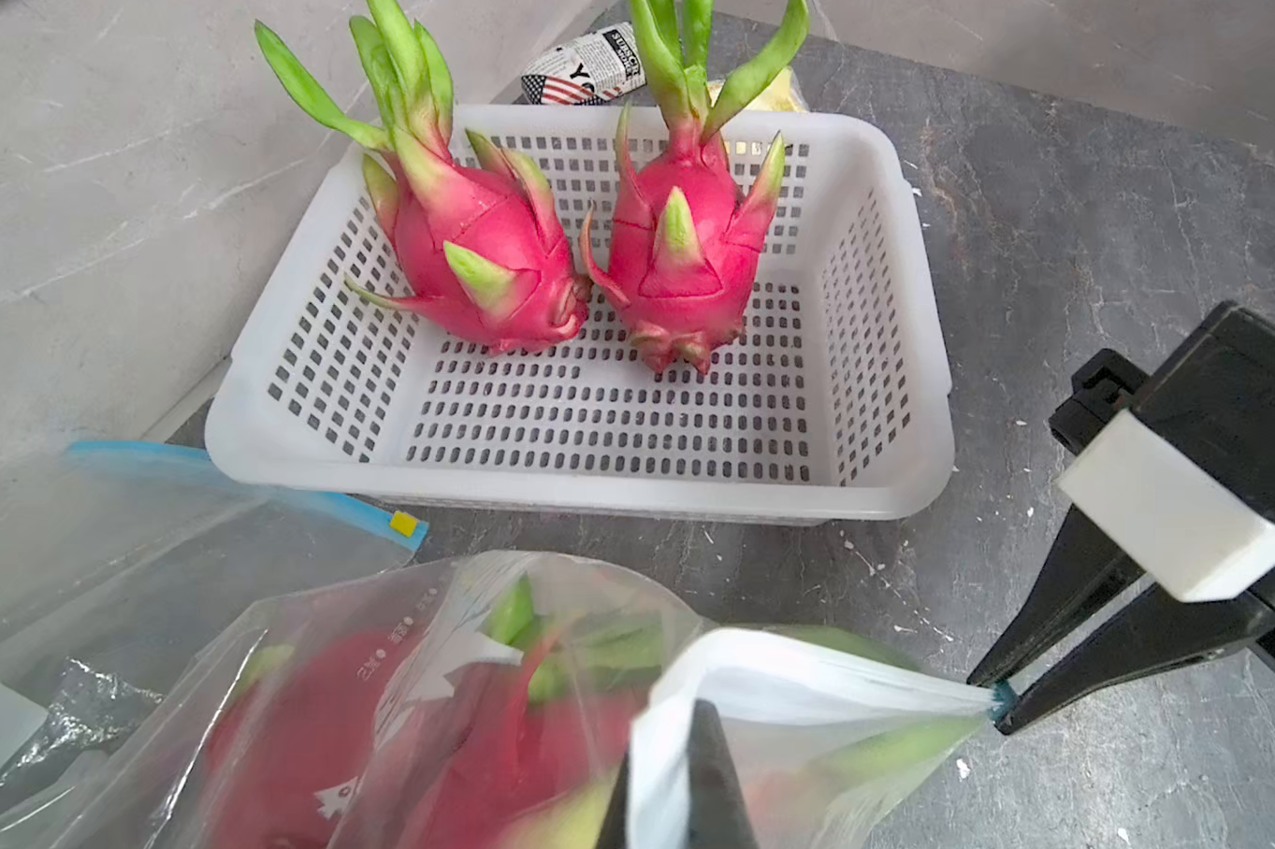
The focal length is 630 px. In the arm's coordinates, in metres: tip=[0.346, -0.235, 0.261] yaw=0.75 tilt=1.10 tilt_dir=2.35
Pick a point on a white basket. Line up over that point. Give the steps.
White basket: pixel (557, 491)
Where the gripper would land: (705, 839)
Offset right in the picture: about -0.060 m
Offset up in the picture: about 0.115 m
Picture right, in the arm's axes = (cos(yaw), sin(yaw)) = (cos(0.75), sin(0.75)) = (0.732, 0.682)
Picture up, in the arm's axes = (-sin(yaw), cos(yaw)) = (-0.682, 0.732)
Move = offset right * picture right + offset up * picture up = -0.060 * (0.732, 0.682) + 0.115 * (-0.682, 0.732) = (-0.122, 0.043) m
New position = tip + move = (0.346, -0.235) + (-0.122, 0.043) = (0.224, -0.192) m
Length of the move = sqrt((-0.122)^2 + 0.043^2) = 0.129 m
Lined up to begin with (within 0.02 m)? 0.129 >= 0.02, so no
